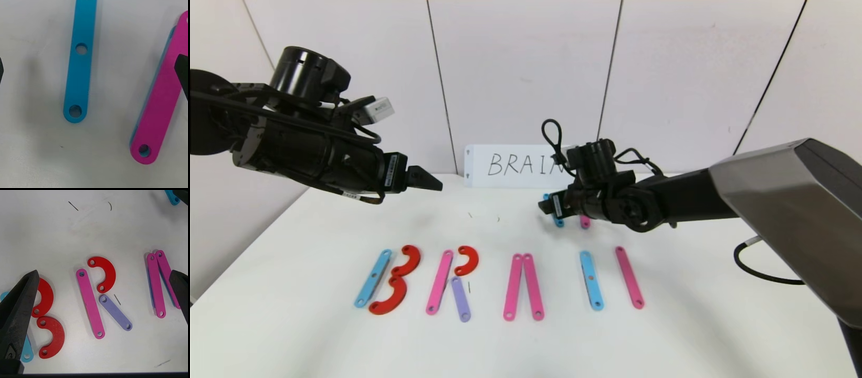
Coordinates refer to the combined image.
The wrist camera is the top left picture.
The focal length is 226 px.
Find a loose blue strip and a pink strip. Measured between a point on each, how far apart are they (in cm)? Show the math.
Loose blue strip: at (78, 77), depth: about 17.7 cm
Pink strip: at (168, 87), depth: about 17.2 cm
Difference across the image: about 6.9 cm
Depth difference = 17.7 - 17.2 = 0.5 cm
Distance = sqrt(difference across the image^2 + depth difference^2) = sqrt(6.9^2 + 0.5^2) = 6.9 cm
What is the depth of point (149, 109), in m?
0.17
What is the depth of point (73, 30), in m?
0.19
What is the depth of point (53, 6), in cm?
19.9
